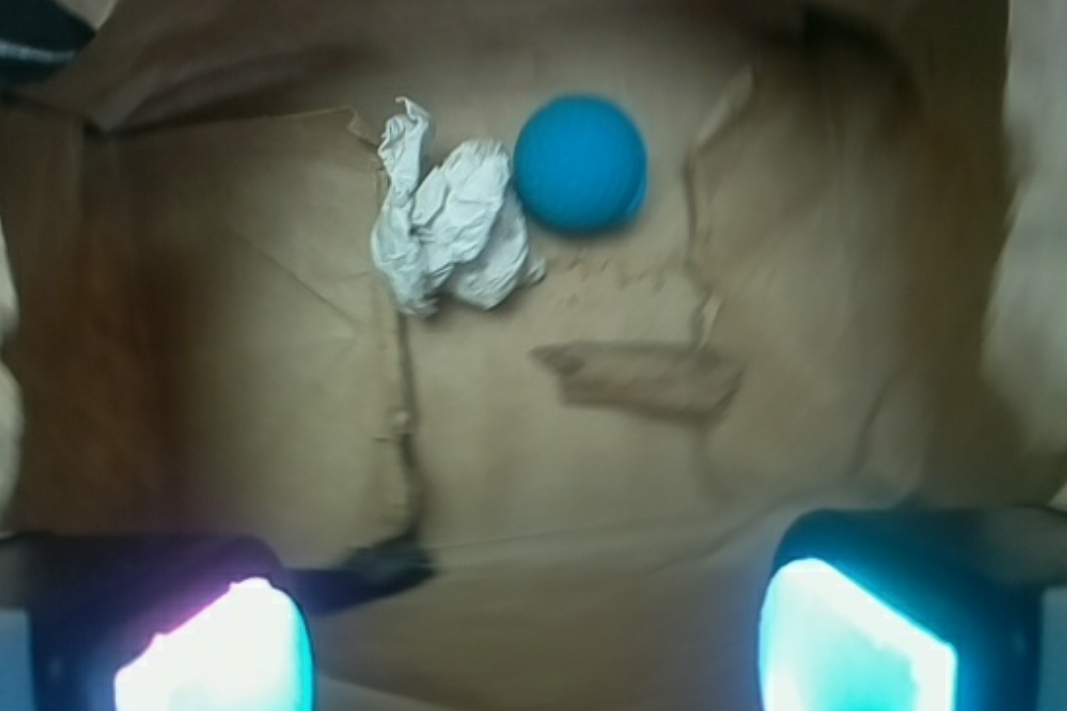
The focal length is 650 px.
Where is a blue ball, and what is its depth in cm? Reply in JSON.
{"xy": [580, 163], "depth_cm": 18.1}
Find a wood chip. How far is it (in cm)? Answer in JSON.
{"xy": [641, 377], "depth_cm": 20.5}
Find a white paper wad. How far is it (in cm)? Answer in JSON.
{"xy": [441, 230], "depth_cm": 17.3}
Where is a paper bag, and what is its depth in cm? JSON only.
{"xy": [89, 357], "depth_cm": 20.4}
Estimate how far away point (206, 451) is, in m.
0.222
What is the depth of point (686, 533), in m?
0.225
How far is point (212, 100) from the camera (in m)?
0.207
